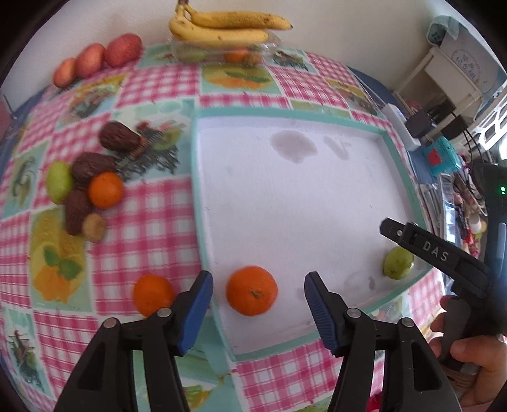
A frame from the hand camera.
1. Would carrying the white tray located at <293, 198> to the orange located at <252, 289> move it farther from the camera or closer to the camera?
closer
2. In the wrist camera image, does the green fruit located at <398, 262> need to be moved right or left to be at the white tray located at <293, 198>?
left
3. Going by the photo, to move the orange located at <252, 289> to where the green fruit located at <398, 262> is, would you go right or left?
right
4. Regarding the picture, is the green fruit located at <398, 262> down or up from the white tray located at <293, 198>?
down
